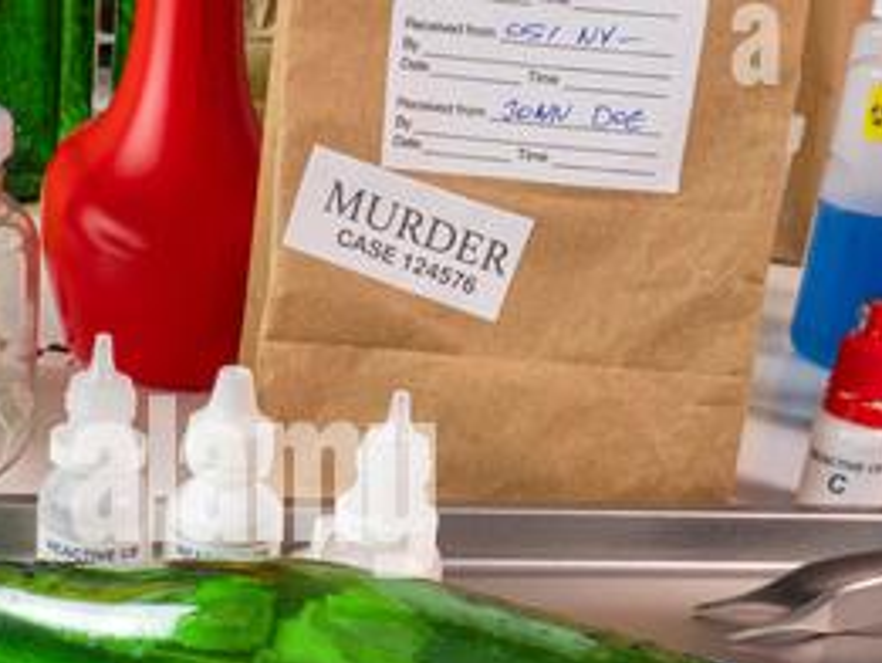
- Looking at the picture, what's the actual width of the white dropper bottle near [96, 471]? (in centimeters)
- 2.0 centimeters
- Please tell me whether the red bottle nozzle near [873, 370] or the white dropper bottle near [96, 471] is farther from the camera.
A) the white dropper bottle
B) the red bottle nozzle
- B
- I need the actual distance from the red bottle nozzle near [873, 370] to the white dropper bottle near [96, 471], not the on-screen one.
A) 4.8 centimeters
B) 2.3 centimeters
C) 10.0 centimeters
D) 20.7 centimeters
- D
